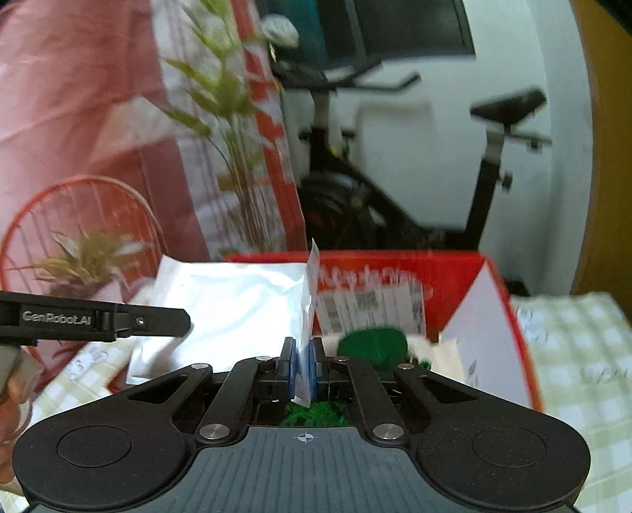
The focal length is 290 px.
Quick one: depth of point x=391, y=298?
approx. 31.9cm
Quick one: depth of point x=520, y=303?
approx. 37.3cm
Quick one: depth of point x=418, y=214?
approx. 115.9cm
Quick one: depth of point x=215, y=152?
approx. 72.2cm
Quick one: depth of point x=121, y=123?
approx. 49.5cm
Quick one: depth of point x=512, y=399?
approx. 14.2cm
